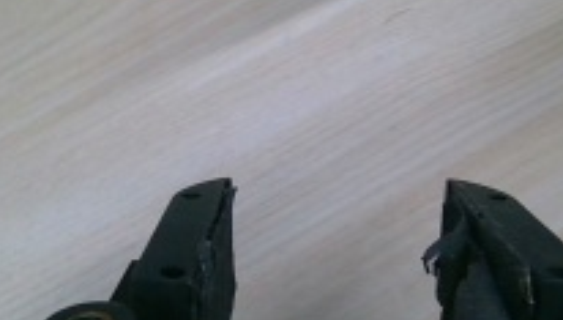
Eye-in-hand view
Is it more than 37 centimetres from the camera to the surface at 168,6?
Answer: Nope.
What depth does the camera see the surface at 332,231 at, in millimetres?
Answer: 141 millimetres.
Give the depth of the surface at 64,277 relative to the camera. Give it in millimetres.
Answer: 136 millimetres.
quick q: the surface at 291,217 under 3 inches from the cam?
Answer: Nope.
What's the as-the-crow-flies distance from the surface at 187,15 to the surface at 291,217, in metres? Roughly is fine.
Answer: 0.07 metres.
